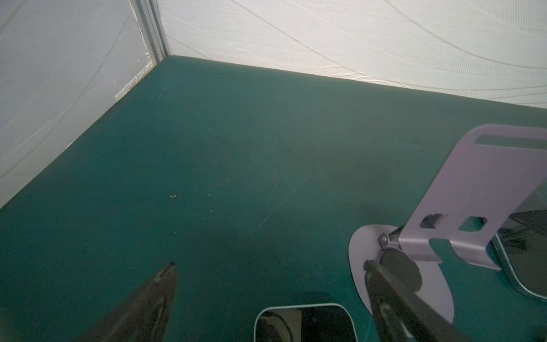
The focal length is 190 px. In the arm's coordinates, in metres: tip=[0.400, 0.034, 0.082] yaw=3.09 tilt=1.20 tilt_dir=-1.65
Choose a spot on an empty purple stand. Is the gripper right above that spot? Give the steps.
Empty purple stand: pixel (473, 207)
Where the gripper would land: (263, 303)
Gap right in the picture ≈ 0.123 m
Gap up in the picture ≈ 0.032 m
Picture right, in the arm's axes = (cos(yaw), sin(yaw)) = (cos(3.09), sin(3.09)) = (-0.999, 0.052)
Picture up, in the arm's axes = (-sin(yaw), cos(yaw)) = (-0.052, -0.999)
Move = gap right × picture right + gap up × picture up = 0.123 × (-0.999, 0.052) + 0.032 × (-0.052, -0.999) = (-0.125, -0.026) m
New position = tip + move = (0.400, 0.034) + (-0.125, -0.026) = (0.275, 0.008) m
Length of the move = √((-0.125)² + (-0.026)²) = 0.128 m
Lined up (within 0.02 m)? 0.128 ≥ 0.02, so no
